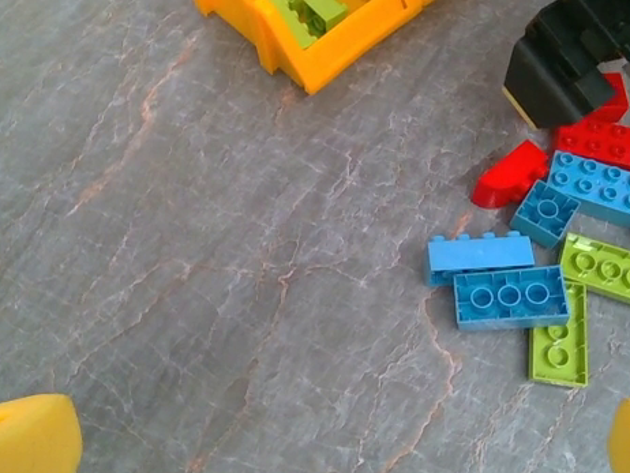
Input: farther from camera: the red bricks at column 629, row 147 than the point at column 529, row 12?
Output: No.
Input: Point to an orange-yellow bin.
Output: column 329, row 51
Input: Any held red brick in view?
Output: No.
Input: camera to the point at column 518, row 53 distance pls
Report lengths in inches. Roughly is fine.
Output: 12
